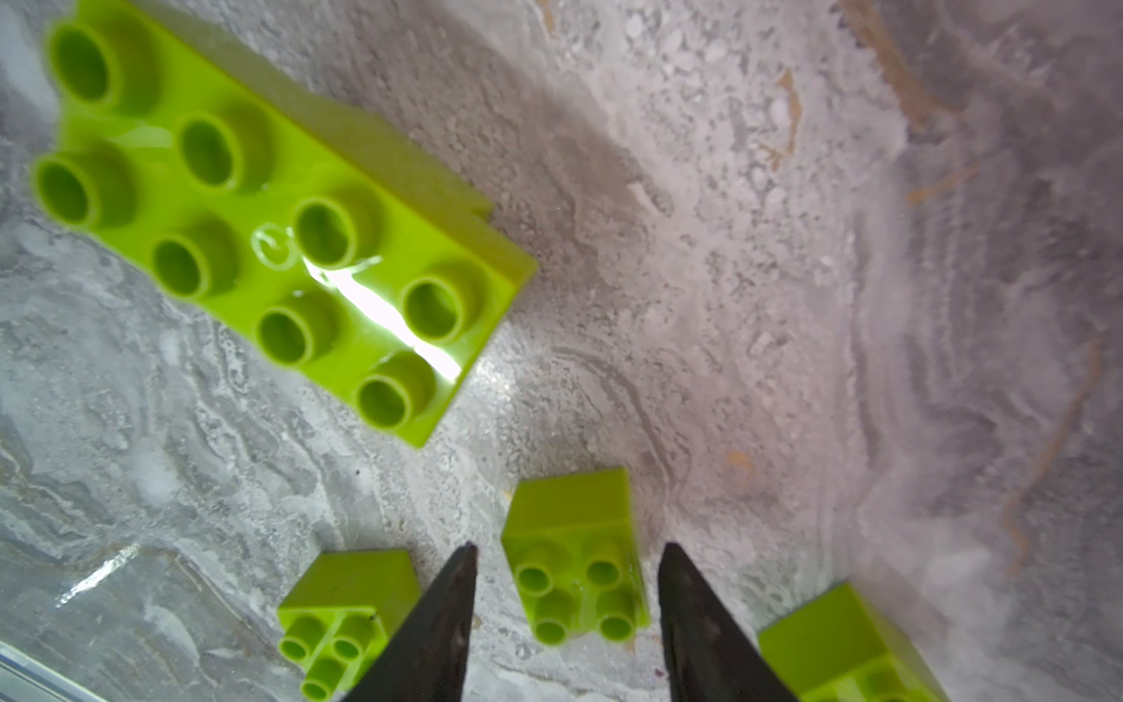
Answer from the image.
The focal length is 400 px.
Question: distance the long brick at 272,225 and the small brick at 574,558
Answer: 8.6 centimeters

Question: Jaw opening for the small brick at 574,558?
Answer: 3.0 centimeters

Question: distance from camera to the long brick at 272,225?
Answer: 5.5 centimeters

